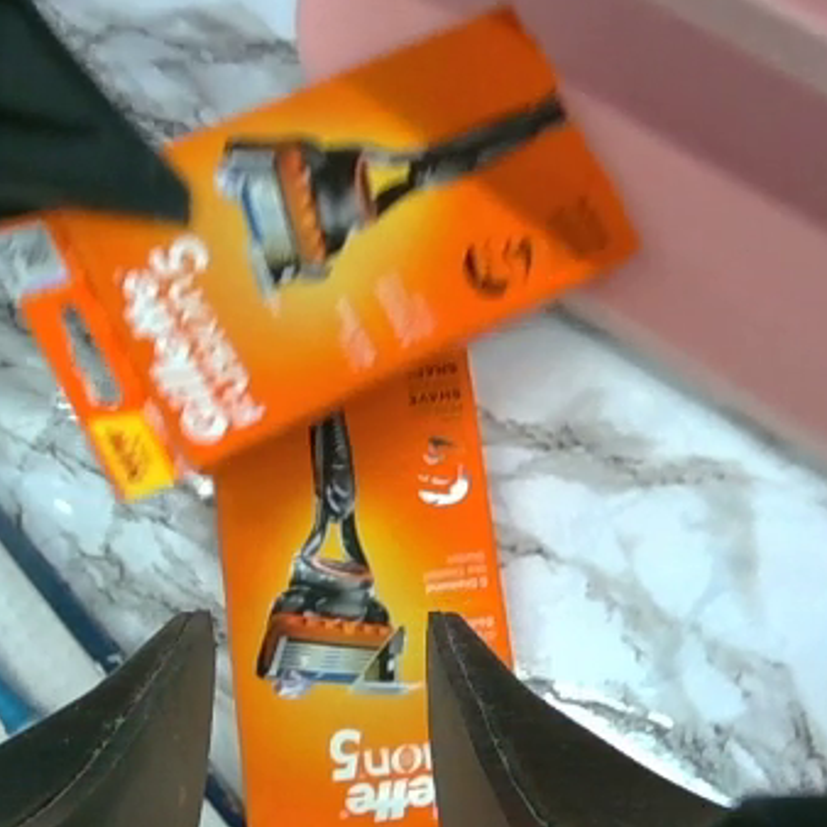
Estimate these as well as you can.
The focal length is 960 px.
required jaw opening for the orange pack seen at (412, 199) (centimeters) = 9.8
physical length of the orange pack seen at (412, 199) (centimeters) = 19.7
